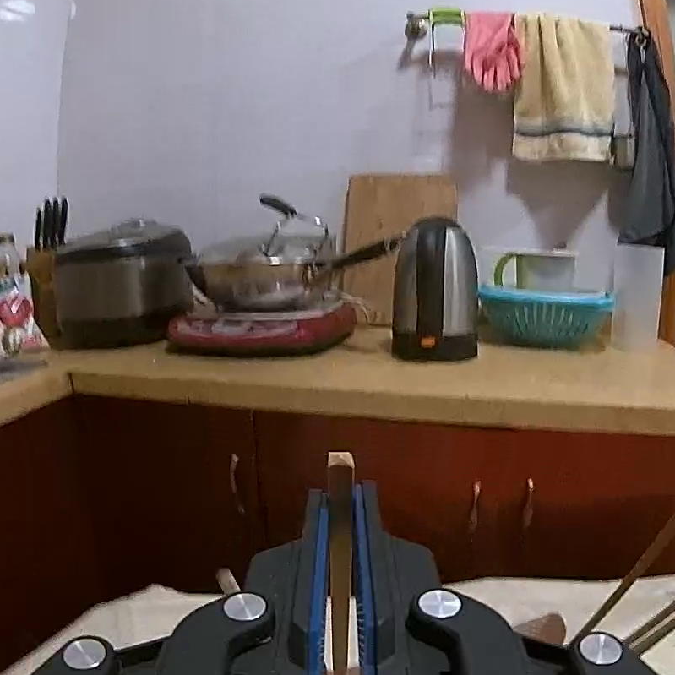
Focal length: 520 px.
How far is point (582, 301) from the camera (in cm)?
84.1
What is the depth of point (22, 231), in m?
1.260
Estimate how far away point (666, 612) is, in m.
0.245
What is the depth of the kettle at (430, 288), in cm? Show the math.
Actual size ≈ 13.8 cm
Edges: (394, 288), (477, 288)
Size in pixels = 477 − 394 = 83 px
Depth = focal length × actual size / size in pixels = 520 × 13.8 / 83 = 86.5 cm
